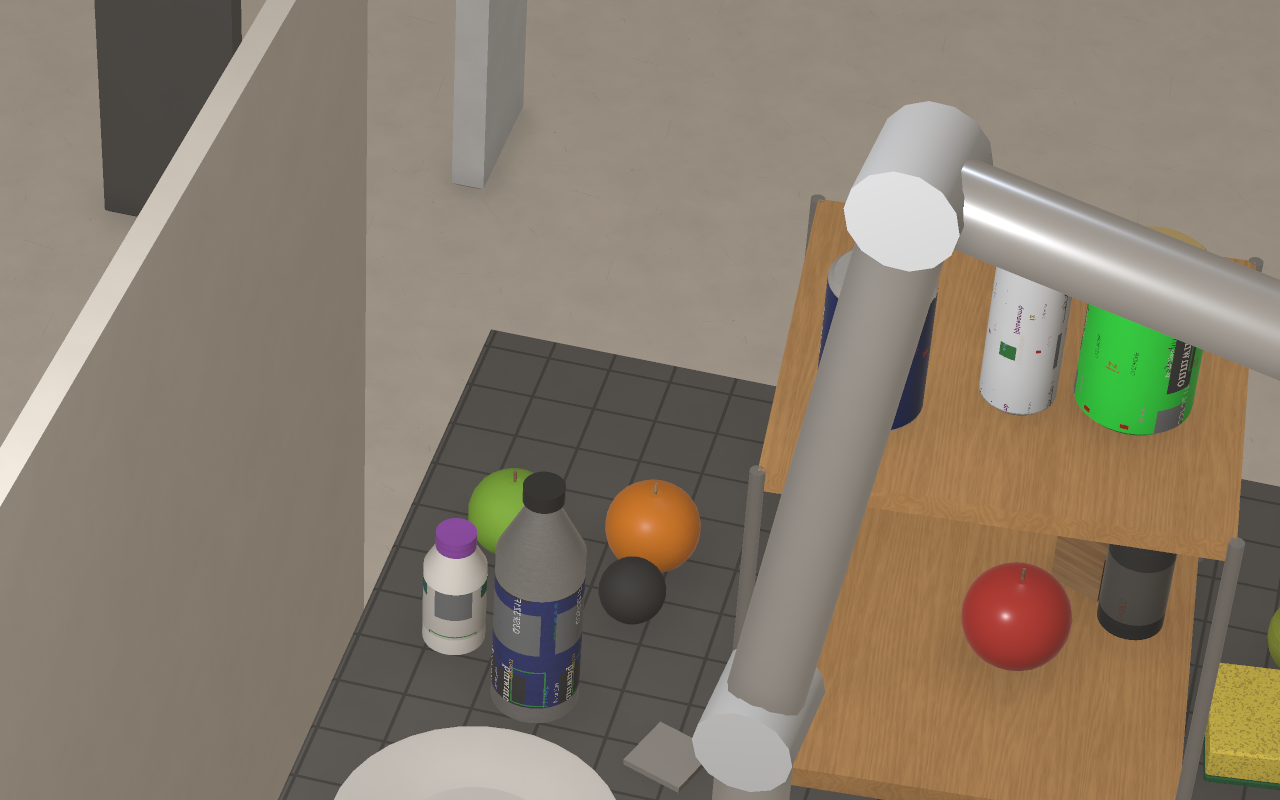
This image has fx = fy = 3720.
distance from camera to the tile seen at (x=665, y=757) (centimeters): 267
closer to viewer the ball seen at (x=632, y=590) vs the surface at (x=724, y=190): ball seen at (x=632, y=590)
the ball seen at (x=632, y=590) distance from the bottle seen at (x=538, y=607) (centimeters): 14
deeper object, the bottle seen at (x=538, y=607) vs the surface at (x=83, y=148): surface at (x=83, y=148)
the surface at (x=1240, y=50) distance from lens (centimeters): 470
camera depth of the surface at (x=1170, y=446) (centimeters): 252
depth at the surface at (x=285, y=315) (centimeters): 282
